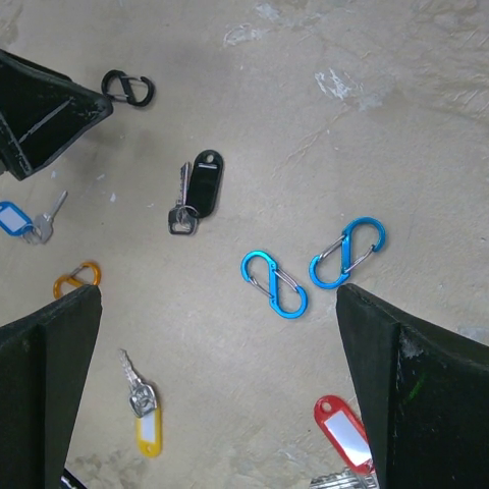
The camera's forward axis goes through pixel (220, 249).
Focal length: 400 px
<question>Find x, y, z, in centimetres, such that the orange S-clip is at the fingertip point plus (x, y, z) along the camera axes x right, y up, z backward.</question>
<answer>-12.6, -0.9, -18.6</answer>
<question>Work out the vector from the gripper's fingertips to the blue clip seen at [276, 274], giving x, y, z in centimetres along the camera axes x right, y up, z backward.</question>
<answer>3.7, 0.0, -10.6</answer>
<question>In centimetres, how far is the yellow-tagged key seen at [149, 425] from the fingertips along x, y and z, given camera axes x right, y up, z backward? Positive values mean it lies in that axis's positive direction from the fingertips.</question>
<answer>-5.3, -11.7, -15.1</answer>
